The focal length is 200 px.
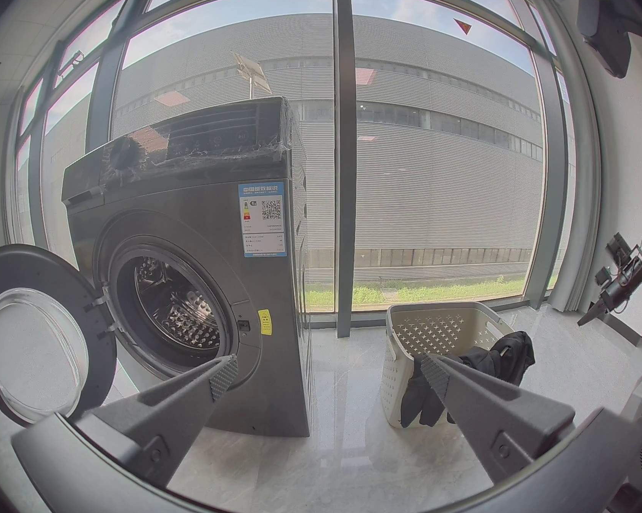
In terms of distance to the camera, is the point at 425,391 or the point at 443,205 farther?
the point at 443,205

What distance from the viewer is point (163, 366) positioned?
393 millimetres

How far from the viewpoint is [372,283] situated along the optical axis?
1007mm

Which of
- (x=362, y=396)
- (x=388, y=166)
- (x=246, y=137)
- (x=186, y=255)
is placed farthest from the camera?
(x=388, y=166)

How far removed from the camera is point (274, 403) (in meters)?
0.412

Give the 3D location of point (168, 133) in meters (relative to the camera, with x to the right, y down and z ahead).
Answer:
(-0.244, -0.195, 0.236)

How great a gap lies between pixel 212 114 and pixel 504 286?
5.379 ft

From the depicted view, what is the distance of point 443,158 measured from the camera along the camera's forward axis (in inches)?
31.86

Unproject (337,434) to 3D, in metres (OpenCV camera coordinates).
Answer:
(0.050, 0.581, 0.510)

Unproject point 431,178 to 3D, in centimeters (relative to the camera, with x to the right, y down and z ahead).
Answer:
(52.9, -37.7, 83.7)

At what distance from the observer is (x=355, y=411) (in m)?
0.590

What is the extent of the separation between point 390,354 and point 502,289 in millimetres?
1138

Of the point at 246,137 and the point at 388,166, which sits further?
the point at 388,166

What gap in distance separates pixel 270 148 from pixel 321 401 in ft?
2.629

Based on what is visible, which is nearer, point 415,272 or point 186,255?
point 186,255

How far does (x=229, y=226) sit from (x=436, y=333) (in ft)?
2.283

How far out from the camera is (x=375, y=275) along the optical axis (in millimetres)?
998

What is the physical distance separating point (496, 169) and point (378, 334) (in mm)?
1137

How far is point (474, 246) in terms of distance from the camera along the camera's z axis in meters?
0.940

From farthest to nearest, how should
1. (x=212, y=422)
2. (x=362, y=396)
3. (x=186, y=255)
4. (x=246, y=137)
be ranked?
(x=362, y=396), (x=212, y=422), (x=186, y=255), (x=246, y=137)

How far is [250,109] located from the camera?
231mm

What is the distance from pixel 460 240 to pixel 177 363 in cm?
128.6

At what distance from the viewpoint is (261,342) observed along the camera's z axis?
1.158 ft
